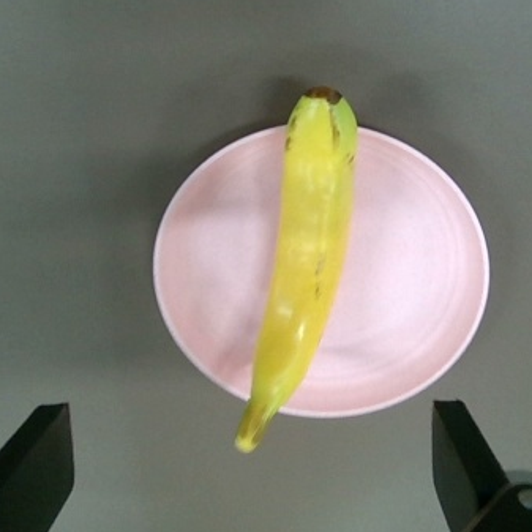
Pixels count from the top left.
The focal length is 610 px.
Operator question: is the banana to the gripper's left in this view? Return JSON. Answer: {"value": false}
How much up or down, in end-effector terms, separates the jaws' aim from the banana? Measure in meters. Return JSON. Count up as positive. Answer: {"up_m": 0.010}
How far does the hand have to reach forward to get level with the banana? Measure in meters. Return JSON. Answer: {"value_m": 0.151}
